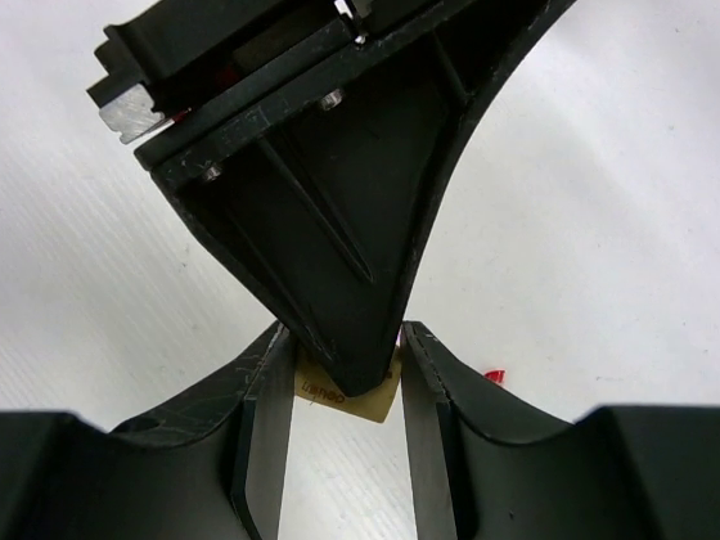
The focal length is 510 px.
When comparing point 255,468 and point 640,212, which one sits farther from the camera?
point 640,212

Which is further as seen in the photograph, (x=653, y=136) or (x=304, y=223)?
(x=653, y=136)

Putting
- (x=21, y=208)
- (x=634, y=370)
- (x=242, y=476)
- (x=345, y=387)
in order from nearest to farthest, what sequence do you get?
(x=242, y=476) → (x=345, y=387) → (x=21, y=208) → (x=634, y=370)

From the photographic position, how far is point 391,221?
11.8cm

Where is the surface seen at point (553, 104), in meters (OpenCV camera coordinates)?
(0.141, -0.121, 0.370)

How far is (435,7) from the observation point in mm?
87

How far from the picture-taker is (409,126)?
0.355ft

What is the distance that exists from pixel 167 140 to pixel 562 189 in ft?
1.043

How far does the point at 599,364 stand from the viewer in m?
0.329

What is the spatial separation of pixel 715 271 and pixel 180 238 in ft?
1.212

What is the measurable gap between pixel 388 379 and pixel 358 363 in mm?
13

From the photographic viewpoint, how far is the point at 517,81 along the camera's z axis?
0.367 metres

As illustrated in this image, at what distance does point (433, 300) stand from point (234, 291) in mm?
119

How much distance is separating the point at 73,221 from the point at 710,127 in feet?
1.516

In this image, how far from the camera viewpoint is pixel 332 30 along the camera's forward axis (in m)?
0.086

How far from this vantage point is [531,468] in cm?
4.6

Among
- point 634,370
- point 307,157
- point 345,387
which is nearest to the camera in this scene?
point 307,157

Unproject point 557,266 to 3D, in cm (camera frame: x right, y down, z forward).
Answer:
(13.1, -0.2, 33.9)

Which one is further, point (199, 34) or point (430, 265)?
point (430, 265)

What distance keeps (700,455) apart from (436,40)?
0.084m

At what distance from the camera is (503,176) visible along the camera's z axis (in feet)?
1.132

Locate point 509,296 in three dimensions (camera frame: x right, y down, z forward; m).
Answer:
(0.095, 0.017, 0.325)

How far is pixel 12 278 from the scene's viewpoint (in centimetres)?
25.7
